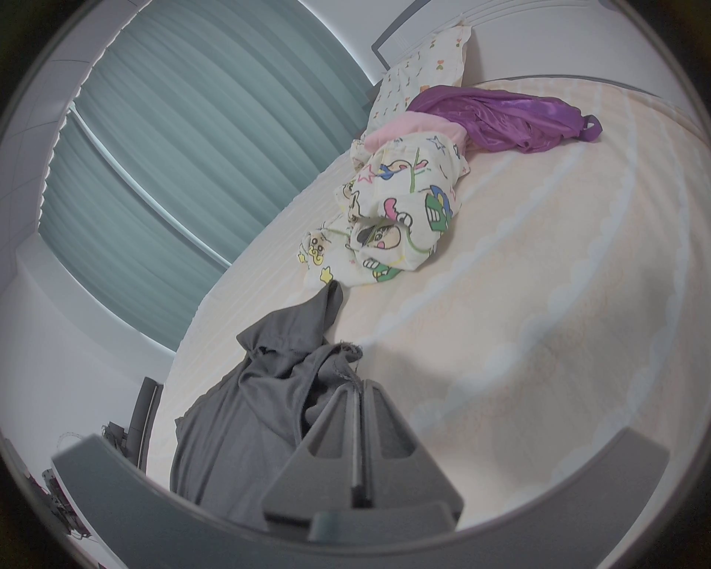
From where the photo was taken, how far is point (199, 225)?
121.3cm

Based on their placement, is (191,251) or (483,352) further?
(191,251)

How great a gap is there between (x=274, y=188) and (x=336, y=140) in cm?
57.6

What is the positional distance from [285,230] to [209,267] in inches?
50.78

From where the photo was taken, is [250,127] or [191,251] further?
[191,251]

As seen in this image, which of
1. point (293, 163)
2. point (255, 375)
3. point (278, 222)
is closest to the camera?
point (255, 375)

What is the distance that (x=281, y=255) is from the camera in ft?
1.57

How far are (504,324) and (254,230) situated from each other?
1633mm

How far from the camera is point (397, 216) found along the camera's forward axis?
0.489 ft

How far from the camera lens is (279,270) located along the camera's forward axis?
41.5 cm

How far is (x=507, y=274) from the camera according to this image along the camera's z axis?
0.392ft

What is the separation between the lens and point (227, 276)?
955 millimetres

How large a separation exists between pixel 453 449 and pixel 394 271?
152 millimetres

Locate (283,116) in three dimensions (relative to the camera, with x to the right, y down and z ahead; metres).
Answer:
(-0.491, -1.150, 0.998)

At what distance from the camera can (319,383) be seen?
145 millimetres

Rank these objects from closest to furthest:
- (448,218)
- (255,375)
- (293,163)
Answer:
(448,218) < (255,375) < (293,163)

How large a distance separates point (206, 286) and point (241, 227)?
0.69 metres

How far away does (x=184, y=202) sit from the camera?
108.3cm

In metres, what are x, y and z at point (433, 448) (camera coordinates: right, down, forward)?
(0.047, 0.097, 0.088)

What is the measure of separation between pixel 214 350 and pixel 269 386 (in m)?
0.38

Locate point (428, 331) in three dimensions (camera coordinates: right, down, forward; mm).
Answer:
(55, 35, 136)

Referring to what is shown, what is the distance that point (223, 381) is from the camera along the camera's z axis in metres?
0.26

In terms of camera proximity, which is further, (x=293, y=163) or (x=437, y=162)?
(x=293, y=163)
